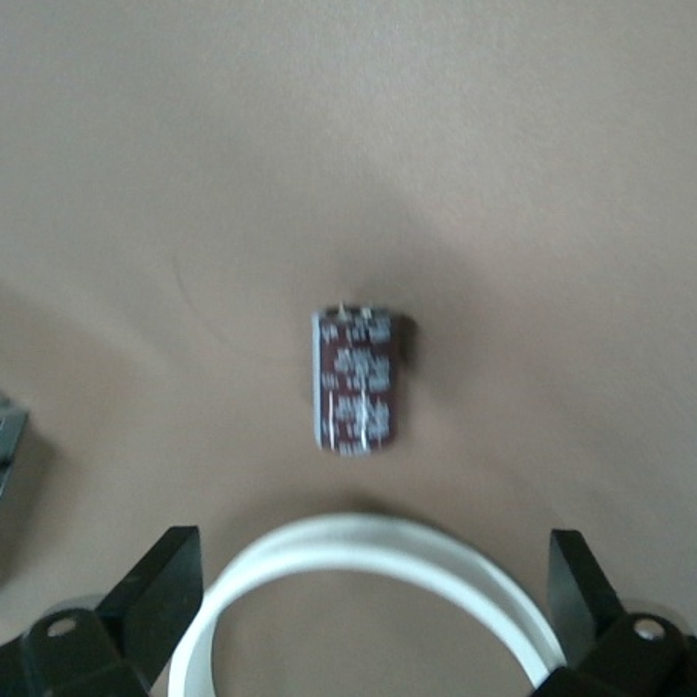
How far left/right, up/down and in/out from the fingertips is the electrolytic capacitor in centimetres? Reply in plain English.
My fingers reach the electrolytic capacitor once I move 0.7 centimeters left, 4.5 centimeters up and 3.3 centimeters forward.
